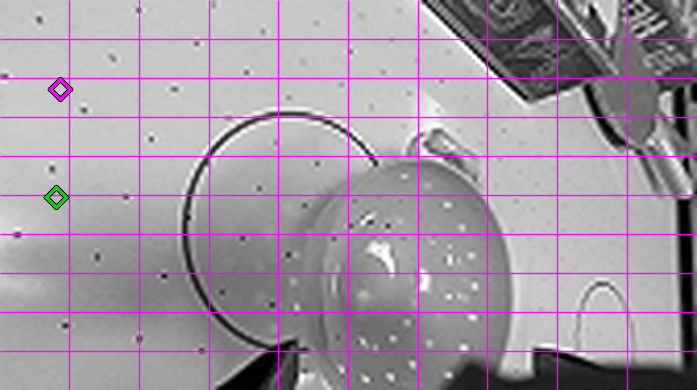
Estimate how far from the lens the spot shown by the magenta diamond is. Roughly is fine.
146 mm
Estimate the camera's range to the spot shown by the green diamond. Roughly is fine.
141 mm
